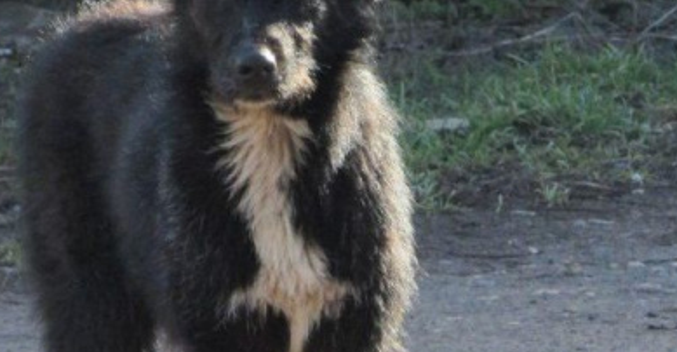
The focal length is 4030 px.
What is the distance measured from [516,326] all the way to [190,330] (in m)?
4.37

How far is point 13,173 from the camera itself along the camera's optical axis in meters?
15.1

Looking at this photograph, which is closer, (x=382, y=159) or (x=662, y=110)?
(x=382, y=159)

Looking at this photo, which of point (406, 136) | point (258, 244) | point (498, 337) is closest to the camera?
point (258, 244)

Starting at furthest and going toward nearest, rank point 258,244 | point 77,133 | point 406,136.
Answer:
point 406,136 → point 77,133 → point 258,244

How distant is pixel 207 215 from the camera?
822cm

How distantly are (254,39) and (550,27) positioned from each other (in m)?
9.91

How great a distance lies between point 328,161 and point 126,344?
3.93 feet

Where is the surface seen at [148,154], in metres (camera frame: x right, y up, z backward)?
(-0.41, 0.05, -8.71)

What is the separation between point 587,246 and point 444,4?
4640 mm

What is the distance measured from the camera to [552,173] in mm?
15139

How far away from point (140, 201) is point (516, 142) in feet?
23.0

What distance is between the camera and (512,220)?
1455cm

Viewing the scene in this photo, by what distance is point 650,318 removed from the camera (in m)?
12.5

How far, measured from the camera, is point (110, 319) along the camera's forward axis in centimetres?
928

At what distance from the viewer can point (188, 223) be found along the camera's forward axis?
8.25m

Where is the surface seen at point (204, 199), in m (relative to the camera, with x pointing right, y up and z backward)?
(-0.27, -0.05, -8.25)

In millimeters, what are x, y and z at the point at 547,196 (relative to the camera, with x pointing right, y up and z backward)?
(765, -73, -14764)

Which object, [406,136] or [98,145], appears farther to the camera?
[406,136]

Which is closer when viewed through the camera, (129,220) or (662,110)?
(129,220)

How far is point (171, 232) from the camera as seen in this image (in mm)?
8310

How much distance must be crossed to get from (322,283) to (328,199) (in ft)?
0.80

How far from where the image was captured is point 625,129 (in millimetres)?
15775
